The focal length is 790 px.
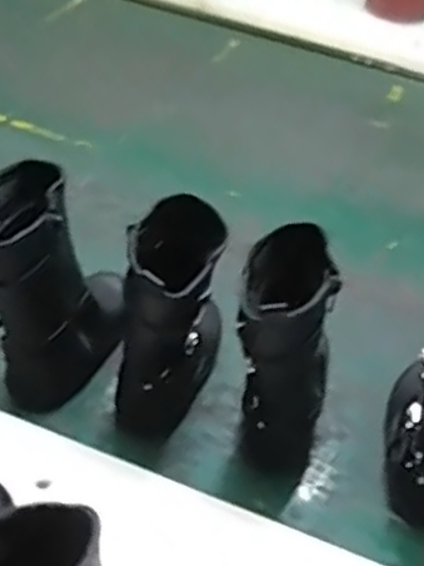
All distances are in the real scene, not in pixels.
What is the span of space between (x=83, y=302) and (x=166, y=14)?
31.27 inches

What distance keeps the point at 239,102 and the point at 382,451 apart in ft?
2.065

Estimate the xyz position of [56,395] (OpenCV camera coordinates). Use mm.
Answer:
(-121, 88, 623)

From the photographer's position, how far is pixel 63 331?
0.594 m

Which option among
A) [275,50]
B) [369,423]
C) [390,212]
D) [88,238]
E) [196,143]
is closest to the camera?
[369,423]

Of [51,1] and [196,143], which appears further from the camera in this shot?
[51,1]

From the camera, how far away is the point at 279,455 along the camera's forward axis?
61.0 centimetres

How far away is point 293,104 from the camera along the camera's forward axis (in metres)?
1.121

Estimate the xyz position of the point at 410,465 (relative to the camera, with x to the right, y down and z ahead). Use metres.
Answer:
(0.138, 0.126, 0.544)

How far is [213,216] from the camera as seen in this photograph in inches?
22.03

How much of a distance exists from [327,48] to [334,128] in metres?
0.212

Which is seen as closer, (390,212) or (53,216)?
(53,216)

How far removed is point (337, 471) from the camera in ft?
1.985

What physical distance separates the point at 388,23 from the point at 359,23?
0.044m

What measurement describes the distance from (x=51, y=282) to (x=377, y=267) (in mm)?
372

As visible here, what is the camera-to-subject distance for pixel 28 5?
1.214m

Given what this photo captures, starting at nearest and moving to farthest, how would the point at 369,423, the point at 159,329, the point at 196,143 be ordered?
the point at 159,329
the point at 369,423
the point at 196,143

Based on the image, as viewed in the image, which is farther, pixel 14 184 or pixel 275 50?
pixel 275 50

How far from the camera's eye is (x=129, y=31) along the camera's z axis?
121.6cm

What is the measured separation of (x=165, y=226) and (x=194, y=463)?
7.10 inches

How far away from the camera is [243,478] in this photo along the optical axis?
590 mm

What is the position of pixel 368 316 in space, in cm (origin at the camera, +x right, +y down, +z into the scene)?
(15.1, 3.2, 76.1)

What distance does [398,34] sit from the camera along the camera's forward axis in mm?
1214
